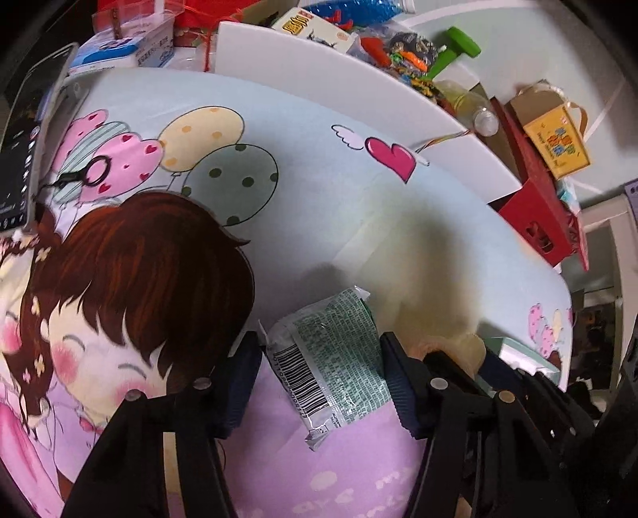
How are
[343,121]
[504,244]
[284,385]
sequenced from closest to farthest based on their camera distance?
[284,385] → [343,121] → [504,244]

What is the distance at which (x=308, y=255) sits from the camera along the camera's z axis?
0.490 ft

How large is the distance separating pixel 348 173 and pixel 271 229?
75 mm

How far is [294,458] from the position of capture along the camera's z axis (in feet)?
0.403

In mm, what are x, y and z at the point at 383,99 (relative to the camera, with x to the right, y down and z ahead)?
(64, -170, 188)

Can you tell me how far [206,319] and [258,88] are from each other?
186 millimetres

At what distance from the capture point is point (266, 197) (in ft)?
0.477

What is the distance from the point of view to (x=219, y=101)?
144 mm

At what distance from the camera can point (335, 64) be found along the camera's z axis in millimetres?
161

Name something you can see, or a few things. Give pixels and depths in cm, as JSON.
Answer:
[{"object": "green snack packet", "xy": [333, 355], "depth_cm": 10.3}]

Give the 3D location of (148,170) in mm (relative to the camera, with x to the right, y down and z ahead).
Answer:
(-109, -67, 120)

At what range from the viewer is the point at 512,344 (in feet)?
0.611

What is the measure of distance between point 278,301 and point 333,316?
0.042 metres

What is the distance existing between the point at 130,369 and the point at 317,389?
10.4 centimetres

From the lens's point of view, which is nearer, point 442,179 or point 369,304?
point 369,304

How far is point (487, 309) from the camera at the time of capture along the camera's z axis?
20.9cm

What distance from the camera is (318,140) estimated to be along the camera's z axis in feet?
0.545

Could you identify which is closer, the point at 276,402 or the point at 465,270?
the point at 276,402
